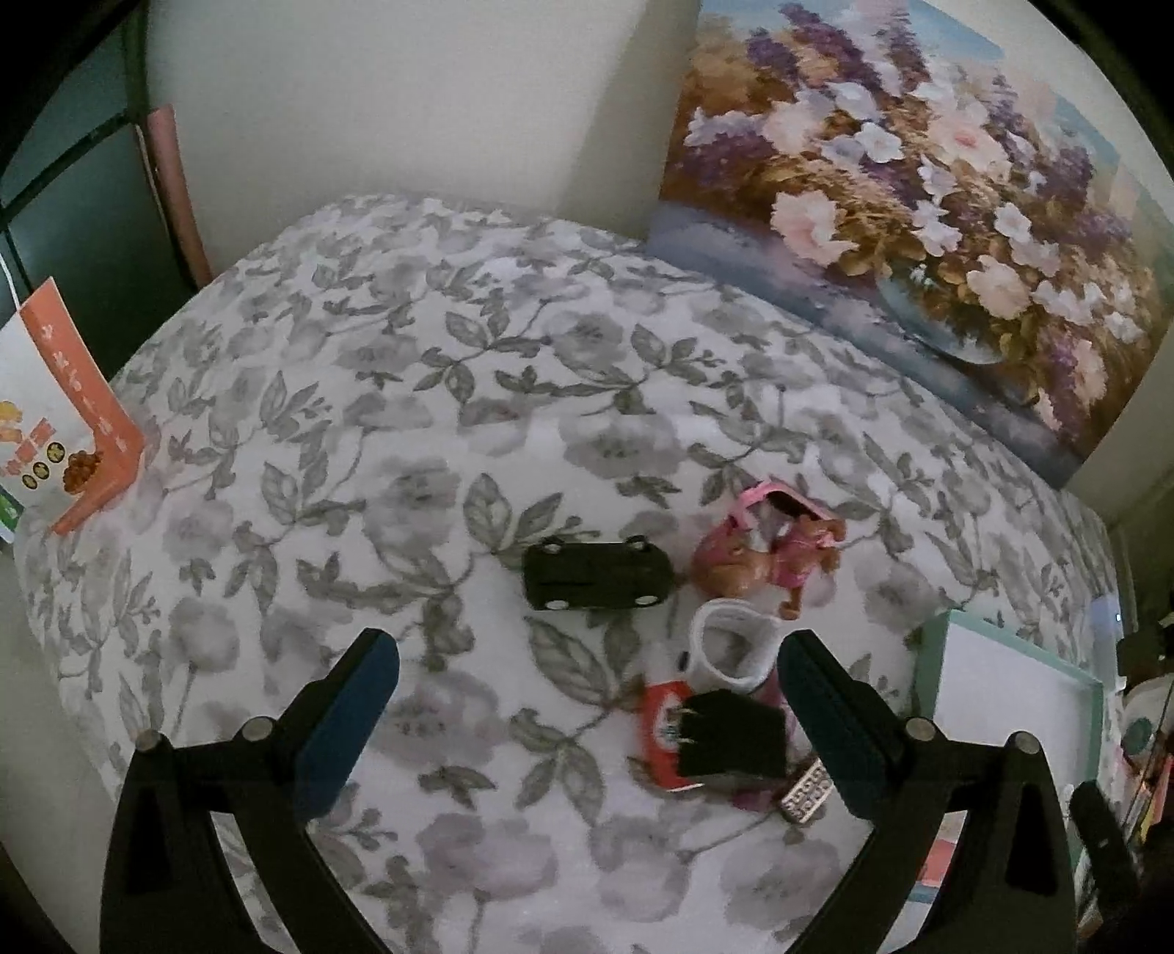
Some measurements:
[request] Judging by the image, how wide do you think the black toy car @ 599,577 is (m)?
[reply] About 0.034 meters.
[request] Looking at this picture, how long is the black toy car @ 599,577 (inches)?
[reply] About 3.0 inches.
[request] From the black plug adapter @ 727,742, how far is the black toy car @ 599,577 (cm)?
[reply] About 9.8 centimeters.
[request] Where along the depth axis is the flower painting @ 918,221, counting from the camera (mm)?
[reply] About 264 millimeters.
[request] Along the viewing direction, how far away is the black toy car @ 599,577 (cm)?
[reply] About 21.6 centimeters.
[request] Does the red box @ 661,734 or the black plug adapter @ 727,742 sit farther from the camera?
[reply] The red box.
